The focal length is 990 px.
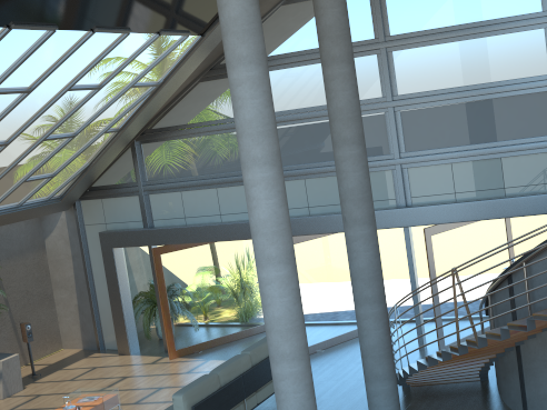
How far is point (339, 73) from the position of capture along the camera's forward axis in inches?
435

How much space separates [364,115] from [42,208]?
6098 mm

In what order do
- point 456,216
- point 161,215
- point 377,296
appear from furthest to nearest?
1. point 161,215
2. point 456,216
3. point 377,296

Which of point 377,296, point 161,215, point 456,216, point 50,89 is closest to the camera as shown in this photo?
point 377,296

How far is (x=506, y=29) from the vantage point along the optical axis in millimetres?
14146

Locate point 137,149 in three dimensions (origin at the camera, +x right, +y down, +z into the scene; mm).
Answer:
(-2369, -970, 17517)

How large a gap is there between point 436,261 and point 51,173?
6.46 meters

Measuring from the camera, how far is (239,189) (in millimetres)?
16473

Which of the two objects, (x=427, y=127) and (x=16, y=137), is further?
(x=427, y=127)

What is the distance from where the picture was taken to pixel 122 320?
1804 cm

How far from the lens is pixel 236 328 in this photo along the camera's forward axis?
1799cm

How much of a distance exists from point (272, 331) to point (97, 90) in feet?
20.2

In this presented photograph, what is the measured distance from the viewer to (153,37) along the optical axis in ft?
44.7

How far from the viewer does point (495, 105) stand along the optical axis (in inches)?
566

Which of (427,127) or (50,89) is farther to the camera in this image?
(427,127)

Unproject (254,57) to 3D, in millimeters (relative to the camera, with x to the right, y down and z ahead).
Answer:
(-170, -1333, 8962)

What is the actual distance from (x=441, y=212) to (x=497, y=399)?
3.34m

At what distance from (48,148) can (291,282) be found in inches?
283

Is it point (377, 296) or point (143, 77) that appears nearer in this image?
point (377, 296)

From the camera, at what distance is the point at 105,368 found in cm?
1734

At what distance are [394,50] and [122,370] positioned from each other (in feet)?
23.3

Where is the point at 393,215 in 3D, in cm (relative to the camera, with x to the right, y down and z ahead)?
(182, 15, 1493)

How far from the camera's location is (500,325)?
11.7 metres
